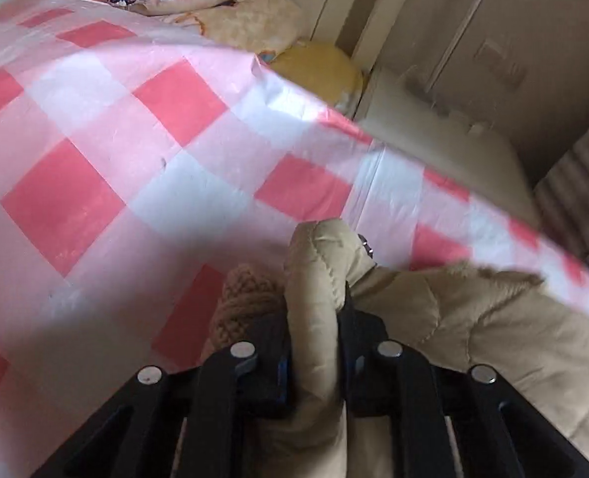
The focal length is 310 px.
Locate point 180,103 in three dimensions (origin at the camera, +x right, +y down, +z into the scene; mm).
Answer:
(-83, -95, 194)

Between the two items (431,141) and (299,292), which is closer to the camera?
(299,292)

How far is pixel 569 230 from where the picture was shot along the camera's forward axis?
0.567 meters

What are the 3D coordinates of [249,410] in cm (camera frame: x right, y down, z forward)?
(-1.2, 4.5, 7.1)

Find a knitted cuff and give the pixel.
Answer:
(244, 297)

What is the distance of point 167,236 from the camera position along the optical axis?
164 millimetres

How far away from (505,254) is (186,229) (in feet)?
0.878

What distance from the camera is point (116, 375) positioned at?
0.384 feet

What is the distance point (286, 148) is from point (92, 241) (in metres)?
0.155

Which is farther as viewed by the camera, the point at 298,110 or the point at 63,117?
the point at 298,110

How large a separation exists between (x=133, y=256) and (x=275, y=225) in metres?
0.088

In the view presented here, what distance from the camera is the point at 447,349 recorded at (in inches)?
6.17

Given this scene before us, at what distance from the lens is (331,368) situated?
84mm

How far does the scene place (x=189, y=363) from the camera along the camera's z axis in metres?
0.131

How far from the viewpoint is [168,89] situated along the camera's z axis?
18.8 cm

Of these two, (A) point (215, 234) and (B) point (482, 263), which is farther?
(B) point (482, 263)

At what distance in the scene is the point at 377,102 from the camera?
632mm

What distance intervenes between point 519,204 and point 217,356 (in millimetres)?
769
